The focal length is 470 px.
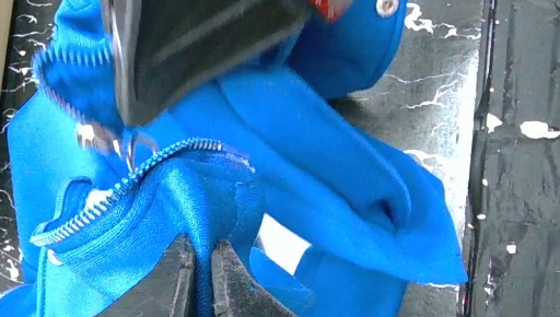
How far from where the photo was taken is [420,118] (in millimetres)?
401

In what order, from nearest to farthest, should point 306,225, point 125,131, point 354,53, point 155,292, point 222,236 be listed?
point 155,292 < point 222,236 < point 125,131 < point 306,225 < point 354,53

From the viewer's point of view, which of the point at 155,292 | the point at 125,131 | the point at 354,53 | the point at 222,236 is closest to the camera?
the point at 155,292

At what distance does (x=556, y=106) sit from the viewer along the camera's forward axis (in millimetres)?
386

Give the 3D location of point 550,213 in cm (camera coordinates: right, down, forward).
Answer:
(19.6, 4.1, 37.4)

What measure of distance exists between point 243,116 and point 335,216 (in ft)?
0.224

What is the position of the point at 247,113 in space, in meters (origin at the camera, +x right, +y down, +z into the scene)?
(-0.014, -0.019, 0.197)

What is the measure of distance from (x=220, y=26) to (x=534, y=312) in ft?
1.077

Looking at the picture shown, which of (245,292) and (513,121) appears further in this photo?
(513,121)

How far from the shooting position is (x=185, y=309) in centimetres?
8.7

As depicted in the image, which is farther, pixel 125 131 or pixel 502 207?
pixel 502 207

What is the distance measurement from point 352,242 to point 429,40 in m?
0.236

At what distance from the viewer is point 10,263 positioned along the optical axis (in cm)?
45.2

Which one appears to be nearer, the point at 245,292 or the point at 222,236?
the point at 245,292

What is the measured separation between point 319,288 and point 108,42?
0.271m

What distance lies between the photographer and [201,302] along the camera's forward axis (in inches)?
4.66

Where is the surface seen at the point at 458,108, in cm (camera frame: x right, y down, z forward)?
(13.8, -3.8, 39.8)

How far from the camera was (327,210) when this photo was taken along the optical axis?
0.742 feet

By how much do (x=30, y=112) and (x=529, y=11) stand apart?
0.424 metres

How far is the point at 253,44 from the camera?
169mm

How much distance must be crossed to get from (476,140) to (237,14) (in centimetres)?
28.8

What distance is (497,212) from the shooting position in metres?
0.382

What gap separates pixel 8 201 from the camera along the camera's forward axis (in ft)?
1.521
